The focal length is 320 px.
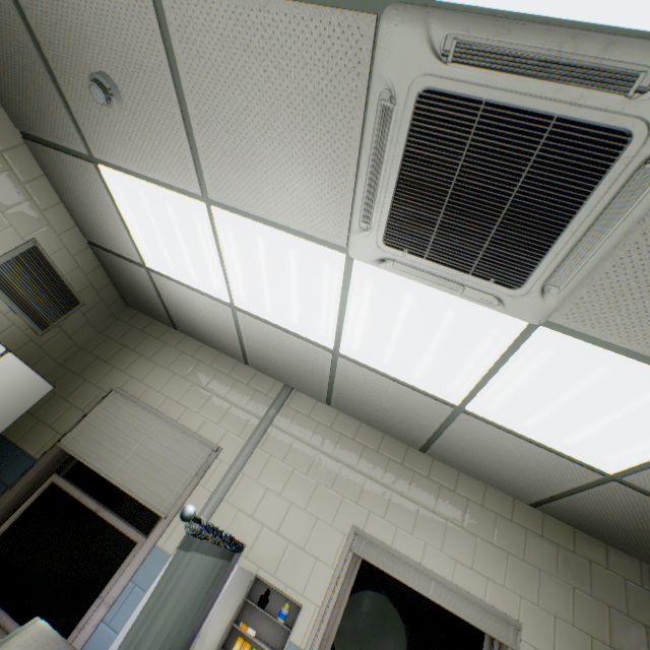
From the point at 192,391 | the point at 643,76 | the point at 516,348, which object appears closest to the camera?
the point at 643,76

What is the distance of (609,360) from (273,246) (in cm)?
188

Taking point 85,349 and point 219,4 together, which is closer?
point 219,4

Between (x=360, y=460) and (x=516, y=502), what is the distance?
1427 millimetres

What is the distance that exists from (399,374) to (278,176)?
1559mm

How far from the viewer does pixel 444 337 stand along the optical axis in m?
1.94

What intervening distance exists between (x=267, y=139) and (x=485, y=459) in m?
2.79

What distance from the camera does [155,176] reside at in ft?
6.96

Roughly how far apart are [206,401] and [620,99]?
11.4 ft

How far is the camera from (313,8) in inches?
44.7

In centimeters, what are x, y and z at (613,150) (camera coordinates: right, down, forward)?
(87, -53, 98)

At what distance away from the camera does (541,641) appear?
234 centimetres

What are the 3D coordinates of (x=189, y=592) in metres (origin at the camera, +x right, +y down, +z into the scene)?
(-0.63, 1.25, 1.52)

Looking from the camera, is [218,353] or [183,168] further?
[218,353]

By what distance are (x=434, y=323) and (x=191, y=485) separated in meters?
2.46

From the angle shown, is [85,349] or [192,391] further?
[85,349]

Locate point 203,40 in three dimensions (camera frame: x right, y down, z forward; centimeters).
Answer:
(-52, -121, 138)

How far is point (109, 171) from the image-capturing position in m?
2.31

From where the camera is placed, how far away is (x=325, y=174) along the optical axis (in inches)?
61.2

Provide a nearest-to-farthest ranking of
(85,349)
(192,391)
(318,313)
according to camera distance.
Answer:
(318,313) → (192,391) → (85,349)

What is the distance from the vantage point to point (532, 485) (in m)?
2.63

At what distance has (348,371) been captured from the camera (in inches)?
106

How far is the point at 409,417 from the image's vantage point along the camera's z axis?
277 centimetres
